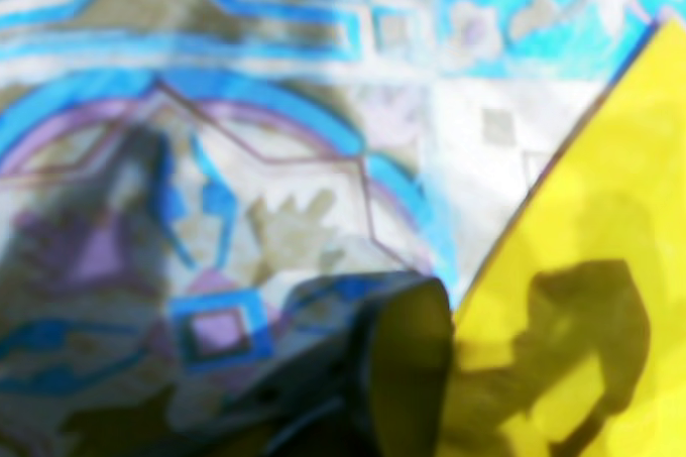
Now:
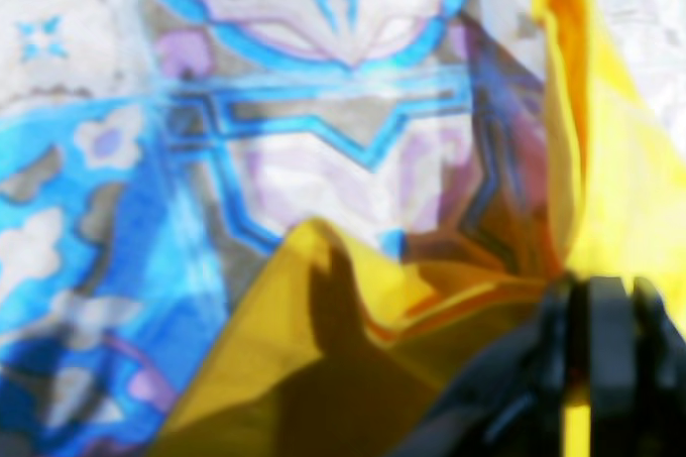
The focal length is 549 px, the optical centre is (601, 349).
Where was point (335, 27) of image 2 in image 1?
out of view
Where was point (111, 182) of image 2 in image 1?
out of view
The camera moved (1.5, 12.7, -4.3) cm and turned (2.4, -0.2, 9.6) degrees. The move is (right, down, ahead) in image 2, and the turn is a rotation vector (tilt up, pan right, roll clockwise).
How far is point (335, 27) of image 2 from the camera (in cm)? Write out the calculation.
In image 1: out of view, so can't triangulate
Depth by eye ~ 14.6 cm
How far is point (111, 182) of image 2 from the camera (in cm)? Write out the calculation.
In image 1: out of view, so can't triangulate
Depth by eye ~ 12.0 cm
